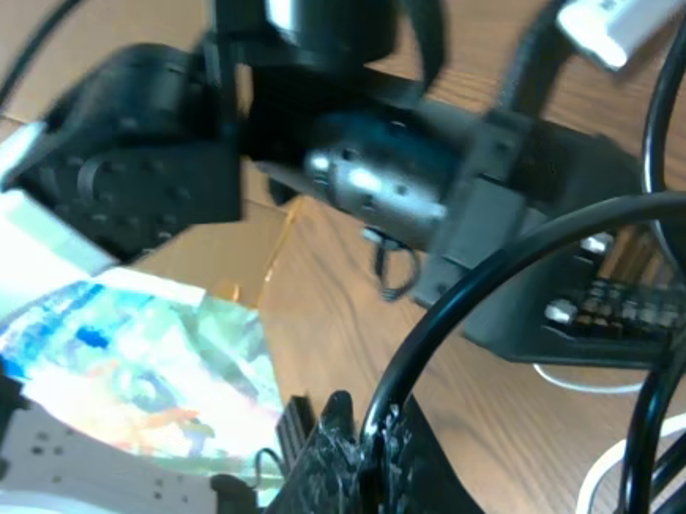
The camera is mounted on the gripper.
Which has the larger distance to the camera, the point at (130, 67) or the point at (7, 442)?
point at (7, 442)
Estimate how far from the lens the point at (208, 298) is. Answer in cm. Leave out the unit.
103.1
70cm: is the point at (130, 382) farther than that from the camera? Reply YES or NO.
YES
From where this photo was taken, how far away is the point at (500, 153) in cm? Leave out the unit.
14.0
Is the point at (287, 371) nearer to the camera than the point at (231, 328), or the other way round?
point at (287, 371)
